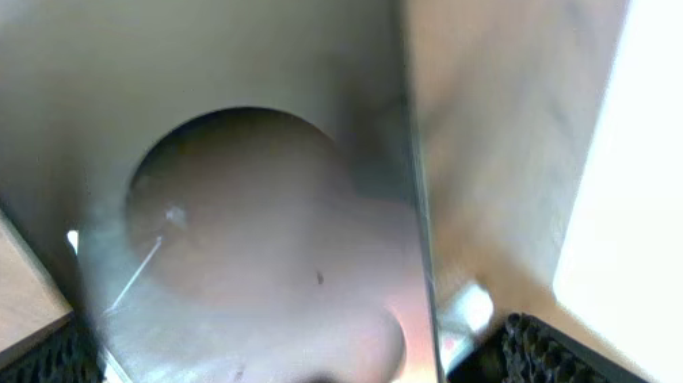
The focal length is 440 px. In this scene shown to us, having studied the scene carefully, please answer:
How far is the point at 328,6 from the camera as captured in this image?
190 millimetres

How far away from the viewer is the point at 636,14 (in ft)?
1.152

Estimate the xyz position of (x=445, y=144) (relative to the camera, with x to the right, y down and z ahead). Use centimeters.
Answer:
(7.2, -3.4, 31.4)

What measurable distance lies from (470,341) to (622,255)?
0.953 feet

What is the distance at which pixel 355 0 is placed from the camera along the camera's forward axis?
0.645ft

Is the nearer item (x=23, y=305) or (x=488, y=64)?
(x=23, y=305)

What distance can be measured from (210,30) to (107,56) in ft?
0.128

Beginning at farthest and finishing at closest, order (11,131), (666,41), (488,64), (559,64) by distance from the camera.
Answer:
(666,41), (559,64), (488,64), (11,131)

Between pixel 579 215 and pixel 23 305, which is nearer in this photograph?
pixel 23 305

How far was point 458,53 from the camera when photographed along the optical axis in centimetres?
26.0

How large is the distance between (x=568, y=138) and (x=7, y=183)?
443mm

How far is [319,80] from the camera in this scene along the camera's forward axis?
212mm

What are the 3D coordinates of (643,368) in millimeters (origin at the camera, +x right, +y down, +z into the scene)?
(557, 328, 848)

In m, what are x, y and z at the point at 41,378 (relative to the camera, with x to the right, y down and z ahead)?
(-0.053, 0.033, 0.075)

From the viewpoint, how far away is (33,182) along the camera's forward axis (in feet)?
0.535

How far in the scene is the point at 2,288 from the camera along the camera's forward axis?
0.611 feet

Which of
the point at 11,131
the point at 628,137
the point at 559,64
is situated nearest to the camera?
the point at 11,131

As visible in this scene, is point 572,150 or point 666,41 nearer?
point 666,41

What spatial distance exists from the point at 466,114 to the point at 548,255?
1.442ft

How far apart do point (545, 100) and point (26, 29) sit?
34.6cm

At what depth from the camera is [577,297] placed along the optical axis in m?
0.884

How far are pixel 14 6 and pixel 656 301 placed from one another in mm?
815

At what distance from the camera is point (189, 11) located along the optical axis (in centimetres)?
15.7
